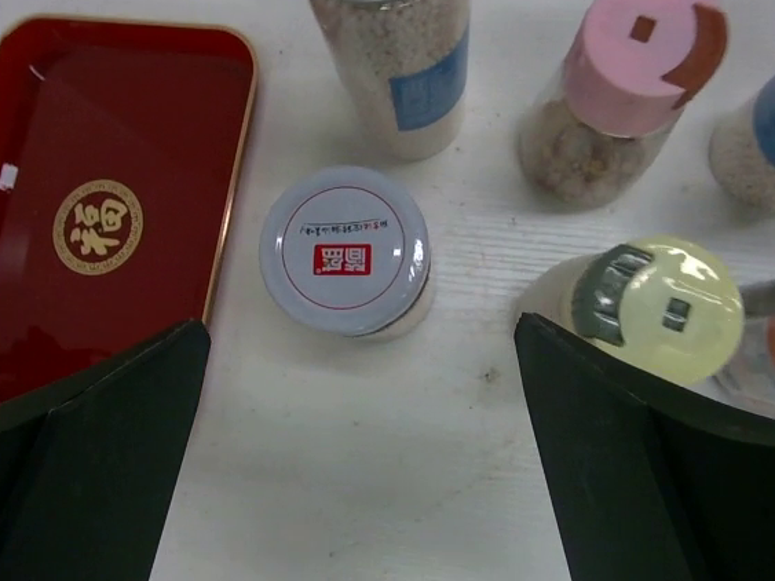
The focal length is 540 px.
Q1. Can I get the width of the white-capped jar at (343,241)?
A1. 6.1 centimeters

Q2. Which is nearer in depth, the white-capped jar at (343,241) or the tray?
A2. The white-capped jar

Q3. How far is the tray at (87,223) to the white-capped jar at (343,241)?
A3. 19.6 centimeters

